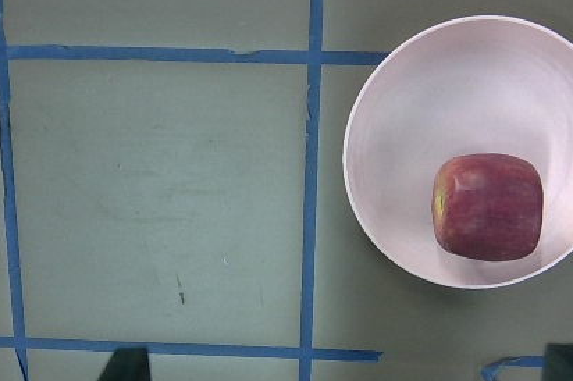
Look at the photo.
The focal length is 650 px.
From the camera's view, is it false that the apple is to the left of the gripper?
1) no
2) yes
2
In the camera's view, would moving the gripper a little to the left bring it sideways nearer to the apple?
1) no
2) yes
1
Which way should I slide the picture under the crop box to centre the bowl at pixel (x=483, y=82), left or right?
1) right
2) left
2
